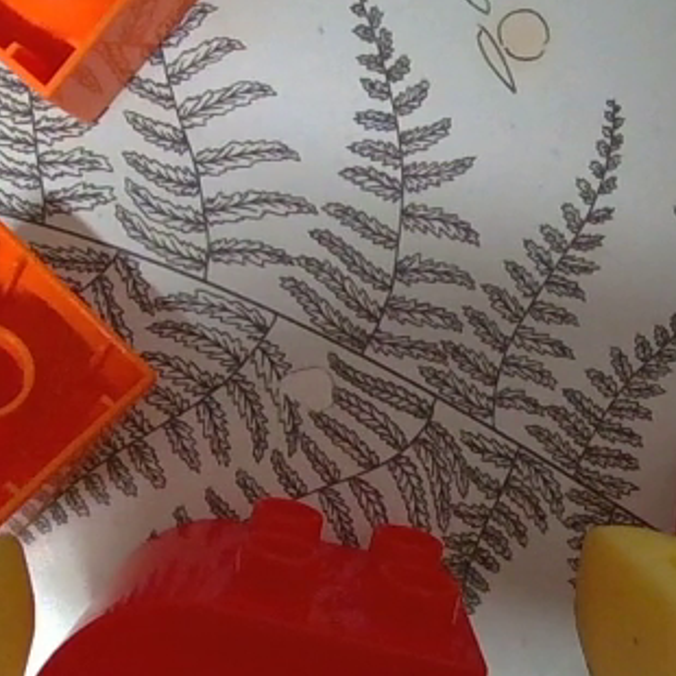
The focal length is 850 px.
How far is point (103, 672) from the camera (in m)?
0.088
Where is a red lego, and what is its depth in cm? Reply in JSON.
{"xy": [245, 664], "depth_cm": 8.7}
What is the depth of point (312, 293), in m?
0.121
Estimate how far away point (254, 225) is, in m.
0.121
